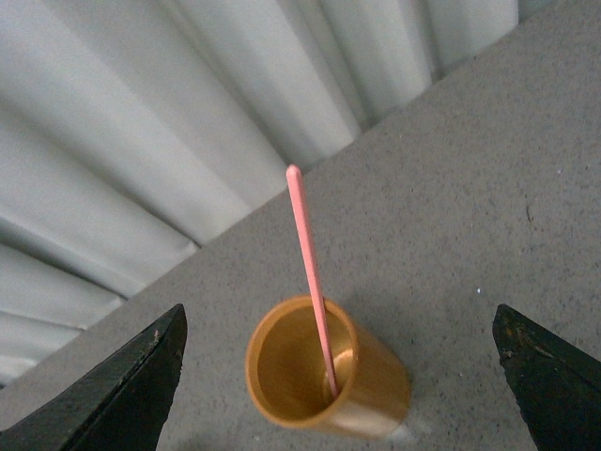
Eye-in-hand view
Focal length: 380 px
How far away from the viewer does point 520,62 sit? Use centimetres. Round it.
43cm
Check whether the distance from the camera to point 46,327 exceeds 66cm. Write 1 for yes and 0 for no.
0
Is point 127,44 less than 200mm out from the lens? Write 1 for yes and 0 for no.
0
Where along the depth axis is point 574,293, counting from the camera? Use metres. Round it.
0.29m
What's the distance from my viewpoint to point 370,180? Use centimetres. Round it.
45cm
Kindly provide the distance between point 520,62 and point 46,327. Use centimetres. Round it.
71cm
